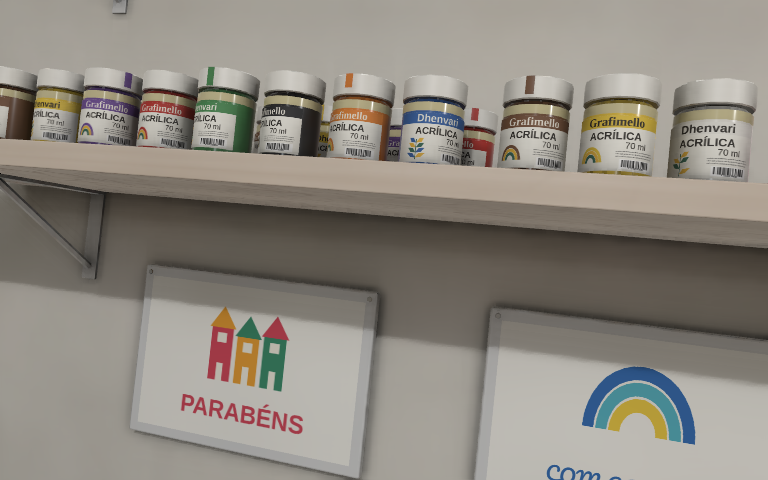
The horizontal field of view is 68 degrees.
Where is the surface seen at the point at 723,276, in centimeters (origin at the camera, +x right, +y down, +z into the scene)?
(30.9, 3.3, 51.9)

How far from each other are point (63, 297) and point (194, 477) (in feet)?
0.912

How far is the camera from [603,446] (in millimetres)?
528

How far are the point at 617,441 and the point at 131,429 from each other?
53.8cm

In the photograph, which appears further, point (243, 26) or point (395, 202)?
point (243, 26)

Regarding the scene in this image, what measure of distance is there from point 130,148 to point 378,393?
340 mm

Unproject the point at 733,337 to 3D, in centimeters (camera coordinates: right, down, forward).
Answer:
(30.9, 8.6, 50.5)

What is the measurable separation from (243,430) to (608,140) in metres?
0.481

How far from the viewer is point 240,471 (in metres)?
0.638

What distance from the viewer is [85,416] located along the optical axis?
2.285ft

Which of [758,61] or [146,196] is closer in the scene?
[758,61]

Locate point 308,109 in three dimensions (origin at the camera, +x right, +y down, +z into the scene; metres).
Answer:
(-0.057, -0.099, 0.435)

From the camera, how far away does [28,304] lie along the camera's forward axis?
0.728 m

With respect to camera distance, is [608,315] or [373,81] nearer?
[373,81]

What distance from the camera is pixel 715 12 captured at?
1.744 feet

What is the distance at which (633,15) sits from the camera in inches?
21.68

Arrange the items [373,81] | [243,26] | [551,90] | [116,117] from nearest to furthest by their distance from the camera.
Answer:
[551,90]
[373,81]
[116,117]
[243,26]

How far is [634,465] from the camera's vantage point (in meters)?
0.520

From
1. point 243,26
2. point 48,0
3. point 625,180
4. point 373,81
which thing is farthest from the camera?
point 48,0

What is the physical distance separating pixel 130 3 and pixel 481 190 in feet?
1.883

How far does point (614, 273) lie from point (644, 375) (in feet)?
0.316

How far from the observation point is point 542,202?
352 mm

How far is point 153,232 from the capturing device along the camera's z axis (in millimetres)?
683
